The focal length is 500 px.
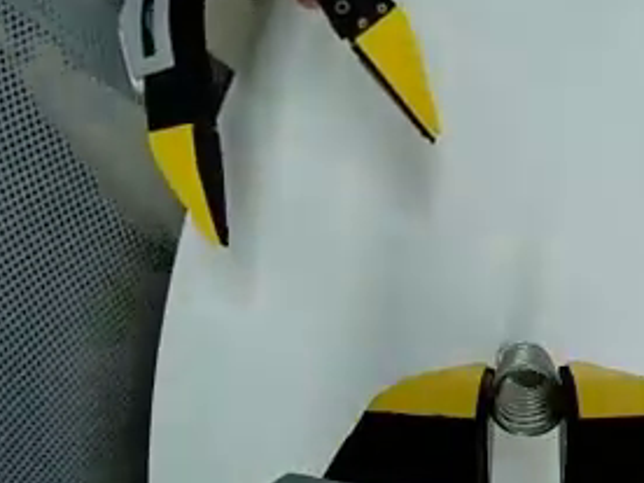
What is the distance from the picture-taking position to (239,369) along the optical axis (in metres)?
0.226

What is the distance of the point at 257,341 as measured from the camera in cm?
22.6

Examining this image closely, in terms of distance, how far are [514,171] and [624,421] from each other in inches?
6.02

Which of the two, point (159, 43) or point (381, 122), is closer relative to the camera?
point (159, 43)

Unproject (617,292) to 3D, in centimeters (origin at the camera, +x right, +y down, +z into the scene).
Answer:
(12.1, 2.6, 18.1)

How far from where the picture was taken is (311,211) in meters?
0.232

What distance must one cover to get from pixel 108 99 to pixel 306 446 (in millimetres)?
190

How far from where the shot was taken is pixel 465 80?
0.224m

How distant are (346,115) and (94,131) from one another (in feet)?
0.443

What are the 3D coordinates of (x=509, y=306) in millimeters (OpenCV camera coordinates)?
(76, 29, 195)

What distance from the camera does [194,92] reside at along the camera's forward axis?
0.184m

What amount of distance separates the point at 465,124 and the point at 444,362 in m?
0.109

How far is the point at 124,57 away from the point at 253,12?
11.8 cm

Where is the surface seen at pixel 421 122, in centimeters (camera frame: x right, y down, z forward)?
(3.4, -4.1, 16.6)

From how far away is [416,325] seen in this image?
206 mm

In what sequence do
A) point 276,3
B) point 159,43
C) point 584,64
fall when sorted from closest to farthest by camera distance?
1. point 159,43
2. point 584,64
3. point 276,3

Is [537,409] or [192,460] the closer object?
[537,409]

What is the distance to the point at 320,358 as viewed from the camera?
0.216m

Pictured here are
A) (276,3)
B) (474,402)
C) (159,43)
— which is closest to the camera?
(474,402)

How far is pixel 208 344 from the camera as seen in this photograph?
23.4cm

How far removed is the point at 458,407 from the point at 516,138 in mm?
156

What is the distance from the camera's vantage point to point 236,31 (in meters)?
0.276
